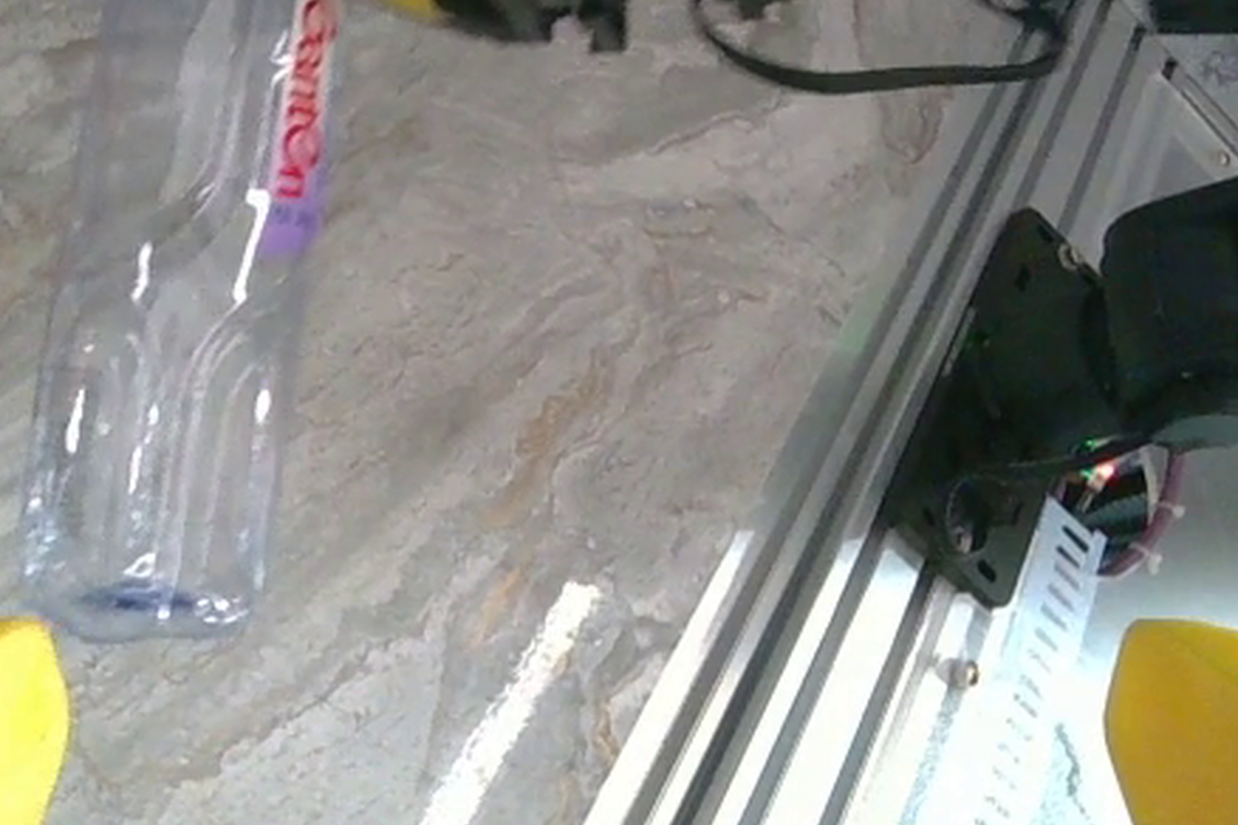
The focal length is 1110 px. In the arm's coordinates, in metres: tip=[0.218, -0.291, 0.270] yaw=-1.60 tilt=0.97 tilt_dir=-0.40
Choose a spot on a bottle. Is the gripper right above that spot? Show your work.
Bottle: pixel (219, 216)
Where the gripper would land: (148, 740)
Offset right in the picture ≈ -0.016 m, after correcting for the viewing angle (in raw pixels, the point is right of the landing spot)
Offset up in the picture ≈ 0.106 m
Picture right, in the arm's axes = (cos(yaw), sin(yaw)) = (cos(-1.60), sin(-1.60)) = (-0.029, -1.000)
Picture up, in the arm's axes = (-sin(yaw), cos(yaw)) = (1.000, -0.029)
Move = offset right × picture right + offset up × picture up = -0.016 × (-0.029, -1.000) + 0.106 × (1.000, -0.029) = (0.106, 0.013) m
Goal = tip + move = (0.218, -0.291) + (0.106, 0.013) = (0.324, -0.278) m
Length of the move = √(0.106² + 0.013²) = 0.107 m
Lined up (within 0.02 m)? 0.107 ≥ 0.02, so no
